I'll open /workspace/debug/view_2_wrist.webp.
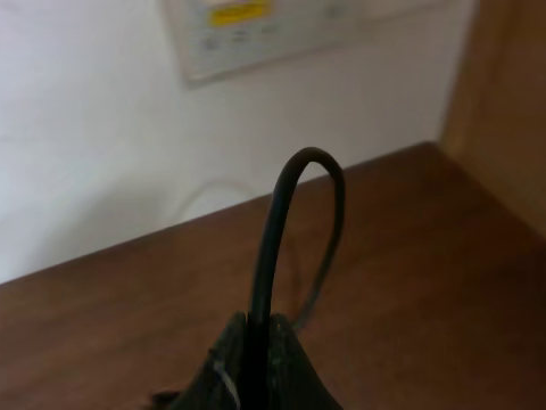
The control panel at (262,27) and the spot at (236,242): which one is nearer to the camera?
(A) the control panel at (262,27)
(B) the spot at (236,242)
(A) the control panel at (262,27)
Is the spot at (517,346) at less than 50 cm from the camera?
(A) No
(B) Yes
(B) Yes
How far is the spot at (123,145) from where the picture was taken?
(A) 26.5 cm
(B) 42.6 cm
(A) 26.5 cm
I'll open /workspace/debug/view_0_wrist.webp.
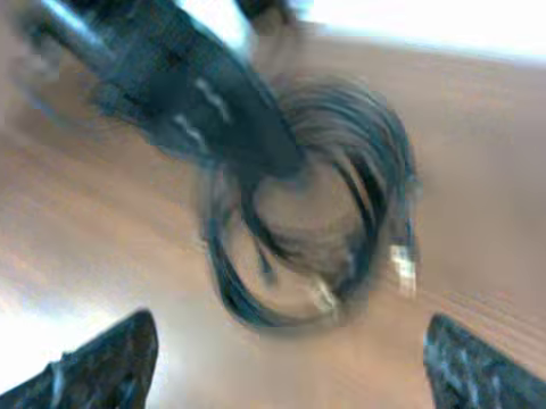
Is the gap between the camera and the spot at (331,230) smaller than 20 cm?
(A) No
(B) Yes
(A) No
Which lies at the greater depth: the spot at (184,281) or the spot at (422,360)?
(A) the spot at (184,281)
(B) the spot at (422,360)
(A) the spot at (184,281)
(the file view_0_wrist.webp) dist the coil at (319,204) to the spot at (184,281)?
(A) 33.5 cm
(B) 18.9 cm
(B) 18.9 cm
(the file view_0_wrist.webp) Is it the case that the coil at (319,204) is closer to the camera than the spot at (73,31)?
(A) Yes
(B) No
(B) No
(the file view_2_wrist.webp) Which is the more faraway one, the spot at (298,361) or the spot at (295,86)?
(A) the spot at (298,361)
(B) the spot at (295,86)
(B) the spot at (295,86)
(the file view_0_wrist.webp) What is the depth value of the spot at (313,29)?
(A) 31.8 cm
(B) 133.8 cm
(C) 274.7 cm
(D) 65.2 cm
(D) 65.2 cm
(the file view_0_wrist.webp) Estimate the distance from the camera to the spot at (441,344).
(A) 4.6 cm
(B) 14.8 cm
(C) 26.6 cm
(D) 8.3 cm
(D) 8.3 cm
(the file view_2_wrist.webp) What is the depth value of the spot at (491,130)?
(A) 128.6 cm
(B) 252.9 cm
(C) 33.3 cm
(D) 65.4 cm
(C) 33.3 cm
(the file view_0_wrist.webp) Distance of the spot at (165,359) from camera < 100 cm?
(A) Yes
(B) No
(A) Yes
